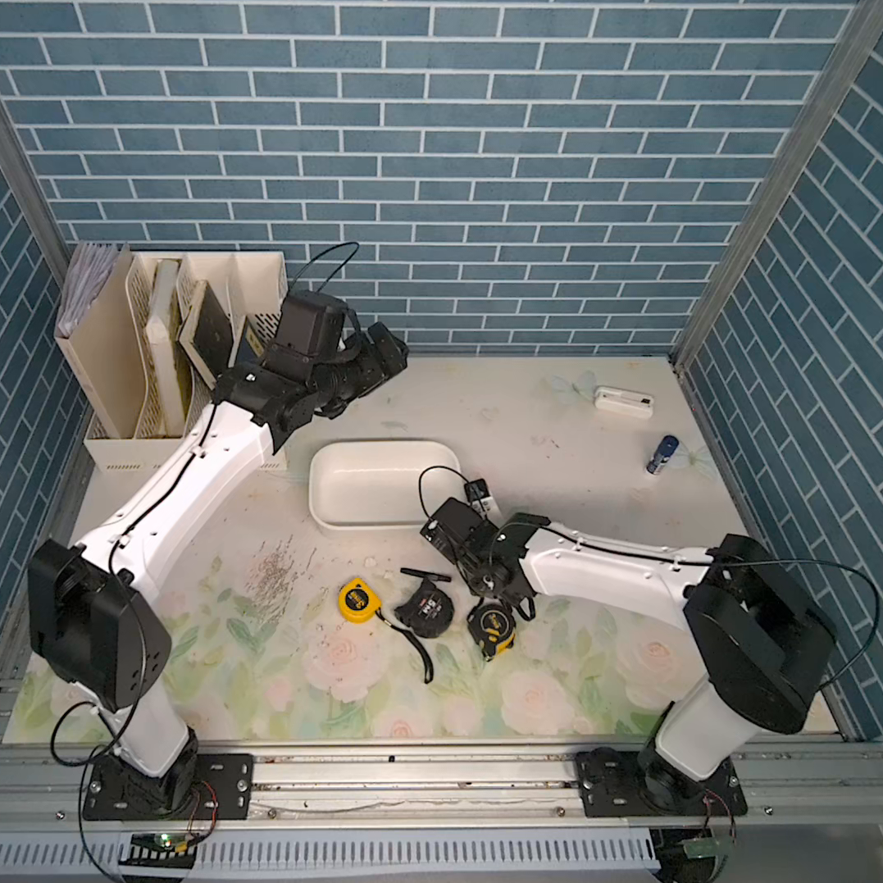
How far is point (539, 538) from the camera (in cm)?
63.6
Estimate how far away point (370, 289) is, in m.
1.141
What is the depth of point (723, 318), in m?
1.148
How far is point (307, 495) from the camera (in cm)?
95.2
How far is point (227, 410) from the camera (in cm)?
55.2
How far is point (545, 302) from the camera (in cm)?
116.9
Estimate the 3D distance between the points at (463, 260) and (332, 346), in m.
0.546
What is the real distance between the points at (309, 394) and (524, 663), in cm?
53.8
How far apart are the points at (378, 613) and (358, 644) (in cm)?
5.1
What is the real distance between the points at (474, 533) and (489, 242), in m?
0.569
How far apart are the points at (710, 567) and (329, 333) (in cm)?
40.0
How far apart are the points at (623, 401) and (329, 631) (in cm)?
68.6
